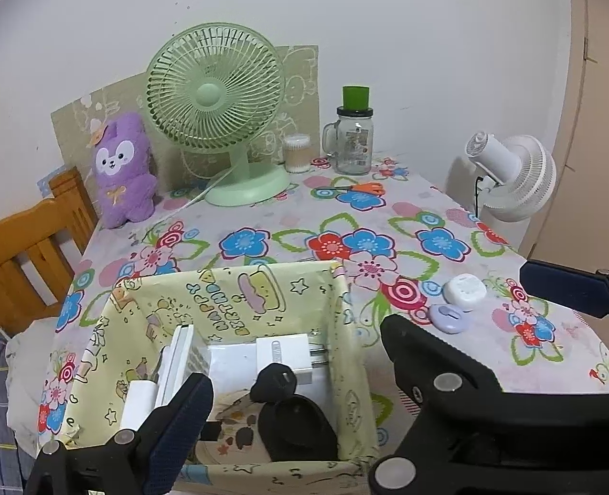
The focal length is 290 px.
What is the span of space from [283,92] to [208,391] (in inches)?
16.41

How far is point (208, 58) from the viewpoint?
333 millimetres

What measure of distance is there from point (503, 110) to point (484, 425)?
1082 millimetres

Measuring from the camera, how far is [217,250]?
1.347ft

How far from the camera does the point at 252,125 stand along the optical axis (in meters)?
0.422

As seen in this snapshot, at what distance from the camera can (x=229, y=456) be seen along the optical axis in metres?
0.171

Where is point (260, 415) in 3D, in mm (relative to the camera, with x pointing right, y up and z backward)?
(-35, -125, -194)

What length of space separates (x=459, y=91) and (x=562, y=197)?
0.702 metres

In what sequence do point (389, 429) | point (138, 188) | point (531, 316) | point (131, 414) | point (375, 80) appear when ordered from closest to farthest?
point (131, 414), point (389, 429), point (531, 316), point (138, 188), point (375, 80)

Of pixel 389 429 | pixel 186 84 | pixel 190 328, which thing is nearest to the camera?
pixel 389 429

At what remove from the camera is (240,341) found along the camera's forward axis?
25.7 cm

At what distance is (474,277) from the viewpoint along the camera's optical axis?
1.011ft

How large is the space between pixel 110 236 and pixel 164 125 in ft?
0.826

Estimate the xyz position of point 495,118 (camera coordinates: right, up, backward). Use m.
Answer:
(0.615, 0.463, -0.764)

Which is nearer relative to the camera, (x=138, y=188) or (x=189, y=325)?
(x=189, y=325)

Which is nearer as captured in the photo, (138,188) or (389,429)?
(389,429)

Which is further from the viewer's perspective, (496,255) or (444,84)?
(444,84)

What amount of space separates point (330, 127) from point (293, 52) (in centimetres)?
20.4

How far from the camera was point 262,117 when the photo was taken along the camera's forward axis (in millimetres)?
421

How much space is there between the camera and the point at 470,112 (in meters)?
0.733

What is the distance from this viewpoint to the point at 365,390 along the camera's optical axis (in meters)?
0.138

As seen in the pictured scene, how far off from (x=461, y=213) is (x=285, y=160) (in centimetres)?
37.3

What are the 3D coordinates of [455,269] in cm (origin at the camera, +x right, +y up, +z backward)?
(19.9, -2.3, -35.0)
